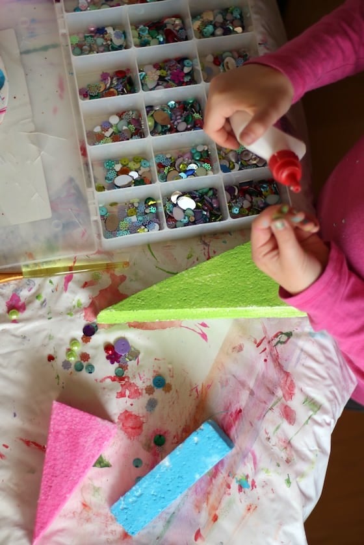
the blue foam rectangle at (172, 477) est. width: 2.7 centimetres
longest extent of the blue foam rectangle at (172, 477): 10.3 centimetres
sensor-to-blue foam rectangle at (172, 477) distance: 59.8 centimetres
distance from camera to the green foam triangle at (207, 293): 62.2 centimetres
